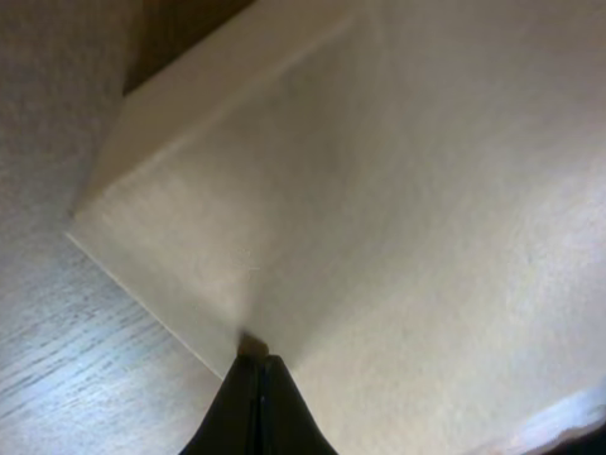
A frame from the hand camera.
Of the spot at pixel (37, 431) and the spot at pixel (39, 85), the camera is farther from the spot at pixel (37, 431).
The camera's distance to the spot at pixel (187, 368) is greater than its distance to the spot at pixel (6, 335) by 4.0 centimeters.
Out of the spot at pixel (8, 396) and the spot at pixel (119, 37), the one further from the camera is the spot at pixel (8, 396).
